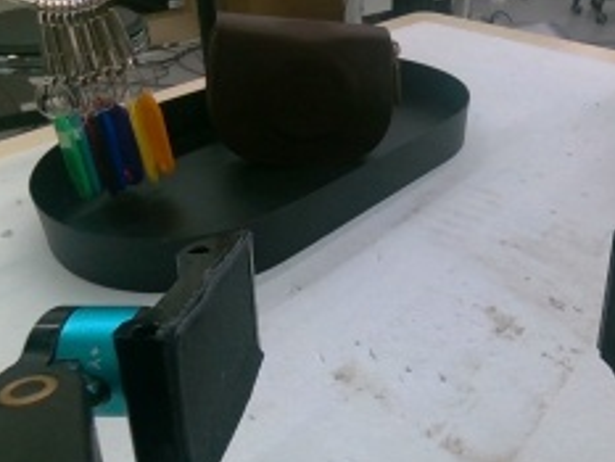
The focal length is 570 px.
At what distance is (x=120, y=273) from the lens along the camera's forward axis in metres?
0.273

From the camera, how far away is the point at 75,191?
34.5 cm

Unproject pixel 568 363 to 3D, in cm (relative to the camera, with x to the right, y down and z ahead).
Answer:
(10.8, 5.4, 22.2)

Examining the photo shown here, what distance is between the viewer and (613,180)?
346 millimetres

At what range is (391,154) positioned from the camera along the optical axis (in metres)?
0.325

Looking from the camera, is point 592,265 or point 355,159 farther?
point 355,159

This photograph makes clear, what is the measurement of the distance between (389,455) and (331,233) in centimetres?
14.1

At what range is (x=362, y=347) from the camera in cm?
23.8

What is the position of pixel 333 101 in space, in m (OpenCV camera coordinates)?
(0.016, -0.074, 0.336)

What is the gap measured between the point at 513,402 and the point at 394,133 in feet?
0.807

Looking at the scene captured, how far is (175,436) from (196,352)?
1.2 centimetres

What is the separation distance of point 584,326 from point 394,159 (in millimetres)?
141

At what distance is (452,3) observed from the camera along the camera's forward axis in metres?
2.619

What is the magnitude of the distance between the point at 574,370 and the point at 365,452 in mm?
93

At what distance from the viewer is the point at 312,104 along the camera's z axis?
0.338 metres

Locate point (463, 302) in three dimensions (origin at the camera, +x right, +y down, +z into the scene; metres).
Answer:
(0.072, 0.033, 0.258)

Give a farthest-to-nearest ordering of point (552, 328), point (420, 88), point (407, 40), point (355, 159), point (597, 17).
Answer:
point (597, 17) → point (407, 40) → point (420, 88) → point (355, 159) → point (552, 328)

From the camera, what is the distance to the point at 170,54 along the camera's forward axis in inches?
101.55

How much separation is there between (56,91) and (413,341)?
20.8cm

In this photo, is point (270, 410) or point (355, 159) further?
point (355, 159)

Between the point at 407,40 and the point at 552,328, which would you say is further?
the point at 407,40

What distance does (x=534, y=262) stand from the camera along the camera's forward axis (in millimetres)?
280

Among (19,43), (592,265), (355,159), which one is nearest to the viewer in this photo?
(592,265)
